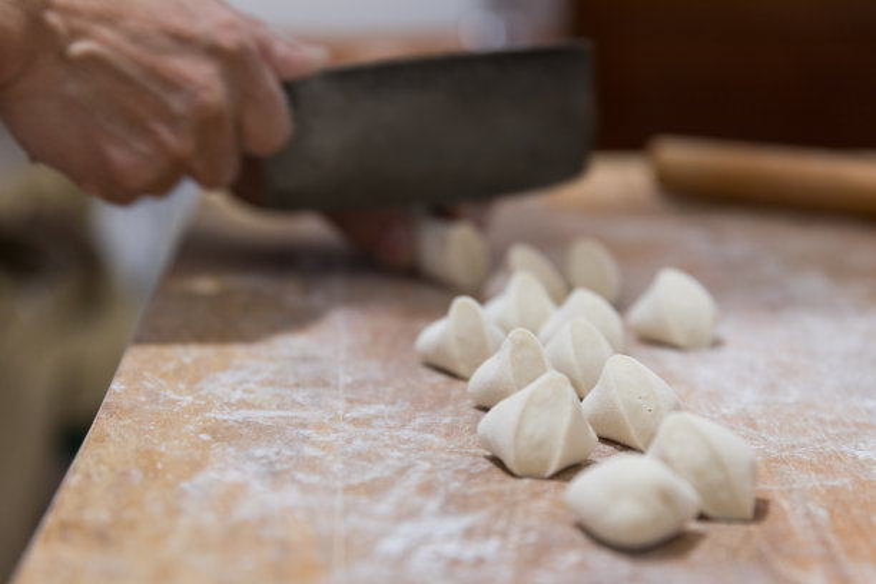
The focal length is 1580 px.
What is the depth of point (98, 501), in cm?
55.2
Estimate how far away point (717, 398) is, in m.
0.66
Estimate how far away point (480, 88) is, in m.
0.82
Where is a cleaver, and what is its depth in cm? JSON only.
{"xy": [431, 129], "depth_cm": 82.0}
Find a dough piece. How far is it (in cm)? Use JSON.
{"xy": [631, 501], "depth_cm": 53.2}
